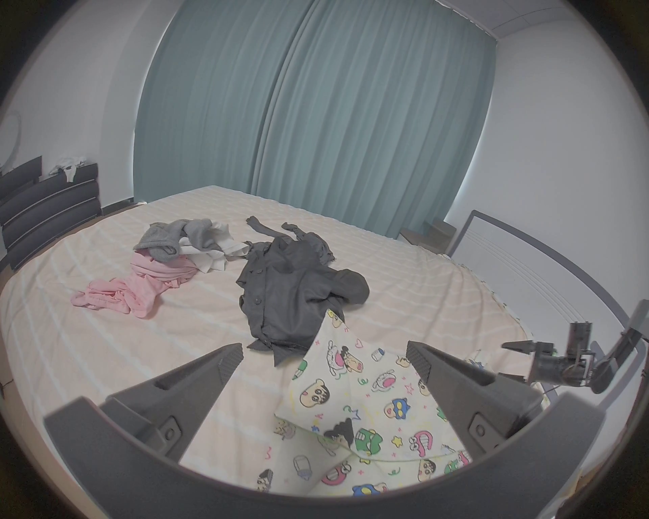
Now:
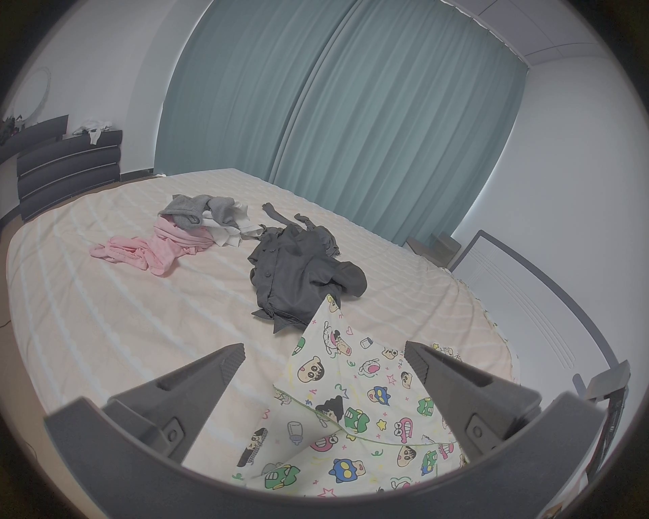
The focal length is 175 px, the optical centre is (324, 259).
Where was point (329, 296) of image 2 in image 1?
[329, 311]
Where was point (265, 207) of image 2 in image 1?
[249, 221]
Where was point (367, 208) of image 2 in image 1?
[355, 205]
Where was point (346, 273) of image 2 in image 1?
[345, 283]
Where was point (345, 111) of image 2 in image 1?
[319, 110]
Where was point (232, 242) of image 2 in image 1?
[217, 266]
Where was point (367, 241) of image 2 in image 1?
[361, 240]
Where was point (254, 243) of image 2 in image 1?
[242, 263]
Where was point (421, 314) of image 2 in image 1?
[430, 308]
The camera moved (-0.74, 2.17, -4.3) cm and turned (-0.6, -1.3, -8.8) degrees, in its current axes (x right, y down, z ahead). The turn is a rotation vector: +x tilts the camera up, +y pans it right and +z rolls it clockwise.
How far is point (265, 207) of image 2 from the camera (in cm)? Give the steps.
In image 1: (249, 221)
Lens distortion: small
With the camera's turn undone = (249, 221) rotated by (0.6, 1.3, 8.8) degrees = (260, 209)
Shift in x = 260 - 265 = -5 px, too small to triangulate
Estimated depth ≈ 76.7 cm
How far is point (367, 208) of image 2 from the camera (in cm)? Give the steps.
In image 1: (355, 205)
Lens distortion: small
With the camera's turn undone = (355, 205) rotated by (0.6, 1.3, 8.8) degrees = (367, 208)
Shift in x = 367 - 367 = 0 px, too small to triangulate
Estimated depth ≈ 146.0 cm
